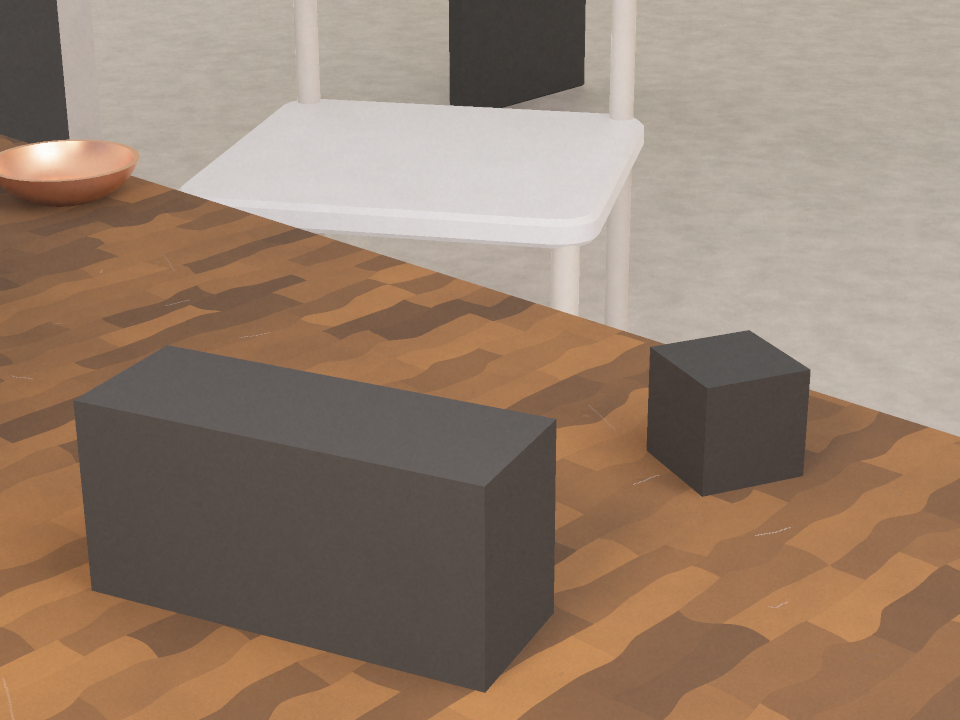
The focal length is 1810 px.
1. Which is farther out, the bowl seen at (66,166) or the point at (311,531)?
the bowl seen at (66,166)
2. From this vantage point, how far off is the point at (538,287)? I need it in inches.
114.9 in
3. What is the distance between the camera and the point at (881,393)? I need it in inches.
99.1 in
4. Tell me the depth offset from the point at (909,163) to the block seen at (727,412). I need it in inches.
-116.6 in
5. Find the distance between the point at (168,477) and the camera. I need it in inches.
20.7 in
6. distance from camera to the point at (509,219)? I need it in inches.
69.5 in
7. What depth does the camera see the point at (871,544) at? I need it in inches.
22.9 in
